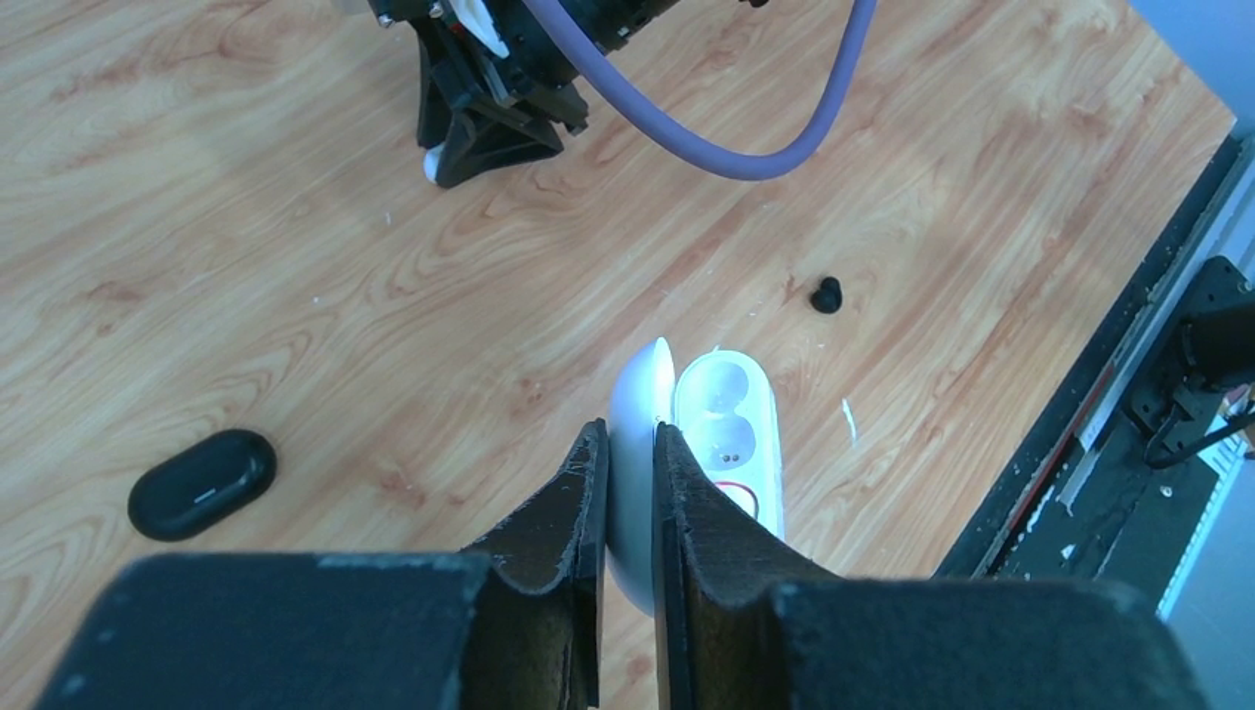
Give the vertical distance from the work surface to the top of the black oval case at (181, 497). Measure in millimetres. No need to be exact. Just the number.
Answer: 23
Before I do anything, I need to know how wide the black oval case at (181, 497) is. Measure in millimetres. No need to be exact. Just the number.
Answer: 38
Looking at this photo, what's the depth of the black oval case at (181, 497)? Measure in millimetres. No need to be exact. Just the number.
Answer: 307
